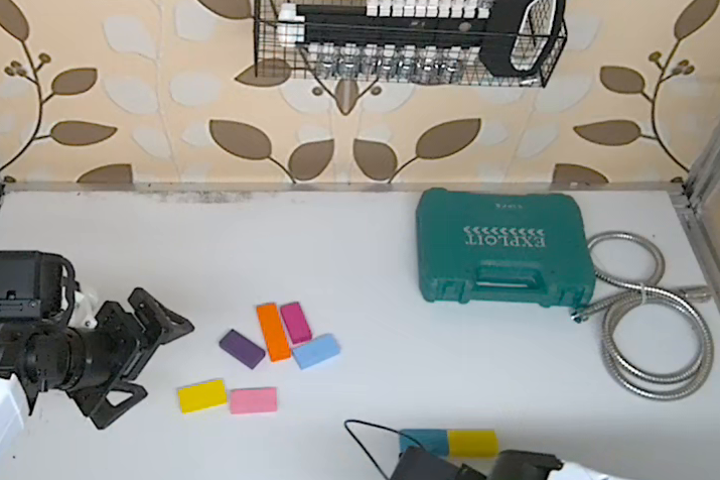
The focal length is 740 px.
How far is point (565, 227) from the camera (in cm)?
111.8
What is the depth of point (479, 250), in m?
1.084
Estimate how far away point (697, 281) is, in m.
1.117
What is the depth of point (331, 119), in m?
1.170
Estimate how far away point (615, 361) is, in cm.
99.6
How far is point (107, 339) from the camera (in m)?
0.714
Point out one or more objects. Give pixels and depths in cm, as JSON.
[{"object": "orange block", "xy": [269, 314], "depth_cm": 106.6}, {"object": "green plastic tool case", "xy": [472, 245], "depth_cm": 108.6}, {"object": "black white tool in basket", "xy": [395, 36], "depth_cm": 86.0}, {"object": "magenta block", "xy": [299, 330], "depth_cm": 104.8}]
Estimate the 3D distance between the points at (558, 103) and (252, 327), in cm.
58.2
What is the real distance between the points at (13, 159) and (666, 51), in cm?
103.4
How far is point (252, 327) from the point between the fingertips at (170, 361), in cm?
25.9
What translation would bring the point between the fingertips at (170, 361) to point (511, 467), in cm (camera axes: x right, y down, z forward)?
31.4, 6.1, -19.6
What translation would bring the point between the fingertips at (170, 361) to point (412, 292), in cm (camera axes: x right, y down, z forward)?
30.6, -6.2, 28.3
